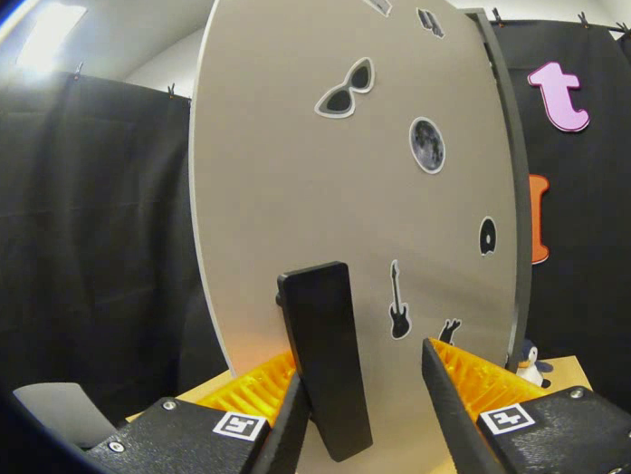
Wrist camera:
**Question:** What's the extra depth of the spot at pixel 123,156 beyond the spot at pixel 569,343? Reply in plain English.
**Answer:** Depth difference is 34.4 cm.

**Question:** Estimate the distance from the camera to the spot at pixel 599,103. Reply in plain English.
**Answer:** The depth is 48.5 cm.

**Question:** 19 cm — is the spot at pixel 243,396 closer than that to the camera? (Y/N)
**Answer:** Y

**Question:** Compute the depth of the spot at pixel 591,306 in camera coordinates. Reply in plain English.
**Answer:** Approximately 59.0 cm.

